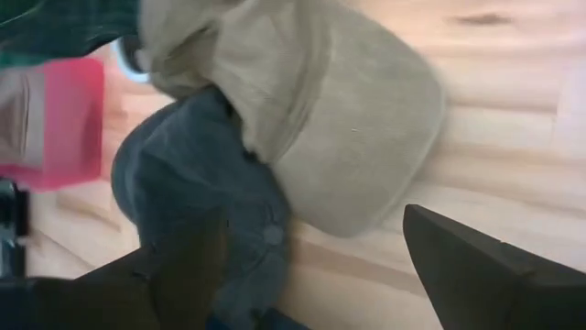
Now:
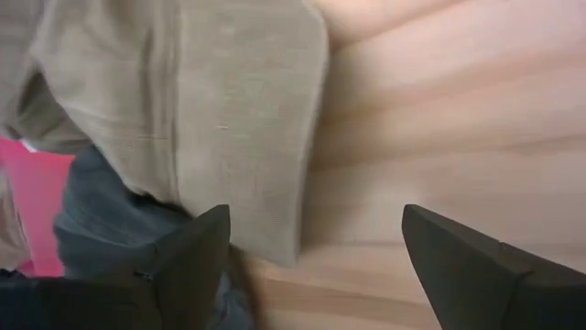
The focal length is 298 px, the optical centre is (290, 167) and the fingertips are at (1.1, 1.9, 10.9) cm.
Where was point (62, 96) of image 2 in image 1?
[227, 58]
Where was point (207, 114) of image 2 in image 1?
[343, 115]
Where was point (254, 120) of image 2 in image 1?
[381, 134]
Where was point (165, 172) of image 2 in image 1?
[283, 142]
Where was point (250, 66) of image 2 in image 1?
[387, 96]
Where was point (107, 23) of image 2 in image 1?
[292, 23]
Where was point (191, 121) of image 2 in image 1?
[325, 115]
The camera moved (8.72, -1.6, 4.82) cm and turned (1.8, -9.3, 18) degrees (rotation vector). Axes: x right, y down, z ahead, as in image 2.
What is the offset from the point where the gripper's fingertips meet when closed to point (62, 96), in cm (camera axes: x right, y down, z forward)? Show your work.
In image 1: (227, 58)
Lens distortion: small
Without the rotation = (227, 58) rotated by (-1.8, 9.3, -18) degrees = (248, 88)
Parallax in x = 248 - 62 = 186 px
Pixels from centre = 248 - 290 = -42 px
Depth = (focal length · move right - pixels from centre · move ahead) / parallax = (298 · 8.72 - (-42) · 4.82) / 186 = (2598.56 - (-202.44)) / 186 = 2801 / 186 = 15.1 cm
Right of the camera = (x - centre x) · depth / focal length = (62 - 290) · 15.1 / 298 = -11.6 cm
Down from the camera = (y - centre y) · depth / focal length = (96 - 167) · 15.1 / 298 = -3.6 cm
Offset = (right, down, depth) - fingertips = (-11.6, -3.6, 15.1) - (1.1, 1.9, 10.9) = (-12.7, -5.5, 4.2) cm
Is that point where the fingertips would close? no
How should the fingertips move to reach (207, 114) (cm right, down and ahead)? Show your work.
In image 1: (343, 115)
Lens distortion: small
Without the rotation = (343, 115) rotated by (-1.8, 9.3, -18) degrees = (375, 101)
Parallax in x = 375 - 207 = 168 px
Pixels from centre = 375 - 290 = 85 px
Depth = (focal length · move right - pixels from centre · move ahead) / parallax = (298 · 8.72 - 85 · 4.82) / 168 = (2598.56 - 409.7) / 168 = 2188.86 / 168 = 13.0 cm
Right of the camera = (x - centre x) · depth / focal length = (207 - 290) · 13.0 / 298 = -3.6 cm
Down from the camera = (y - centre y) · depth / focal length = (114 - 167) · 13.0 / 298 = -2.3 cm
Offset = (right, down, depth) - fingertips = (-3.6, -2.3, 13.0) - (1.1, 1.9, 10.9) = (-4.7, -4.2, 2.1) cm
Is that point where the fingertips would close? no
